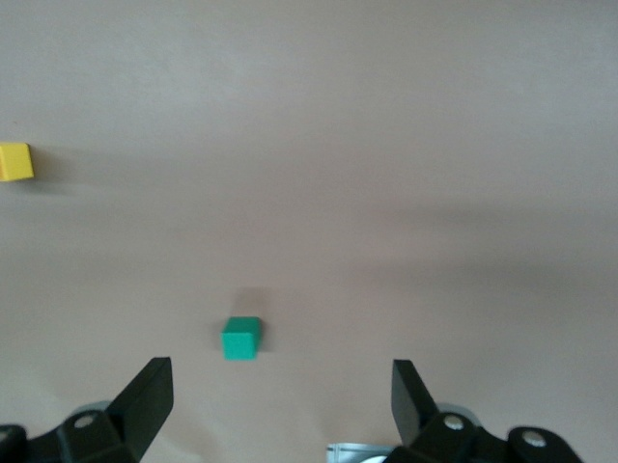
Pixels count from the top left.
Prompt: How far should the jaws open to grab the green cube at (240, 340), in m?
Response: ~0.063 meters

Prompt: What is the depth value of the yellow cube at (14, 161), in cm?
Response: ~52.6 centimeters

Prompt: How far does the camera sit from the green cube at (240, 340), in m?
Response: ~0.570 meters

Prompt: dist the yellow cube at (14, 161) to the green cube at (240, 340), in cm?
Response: ~41.3 centimeters

